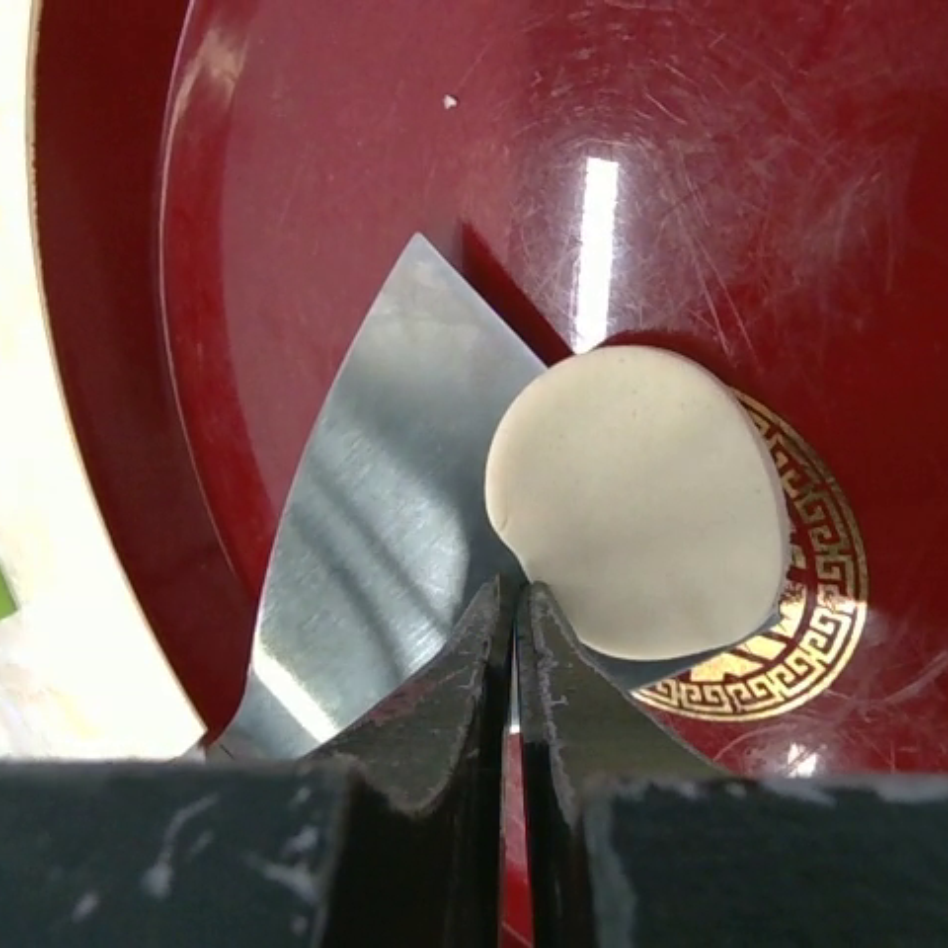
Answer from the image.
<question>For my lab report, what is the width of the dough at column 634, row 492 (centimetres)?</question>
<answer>4.7 cm</answer>
